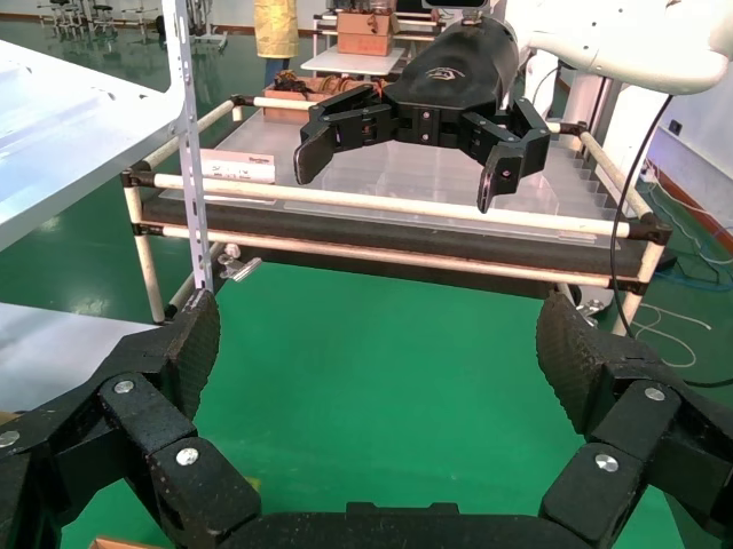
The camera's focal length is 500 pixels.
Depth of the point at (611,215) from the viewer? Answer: The camera is 107.7 centimeters from the point at (611,215).
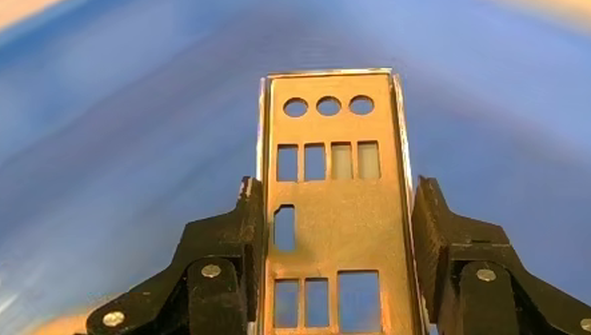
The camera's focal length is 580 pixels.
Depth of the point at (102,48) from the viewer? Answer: The camera is 42.8 centimeters from the point at (102,48).
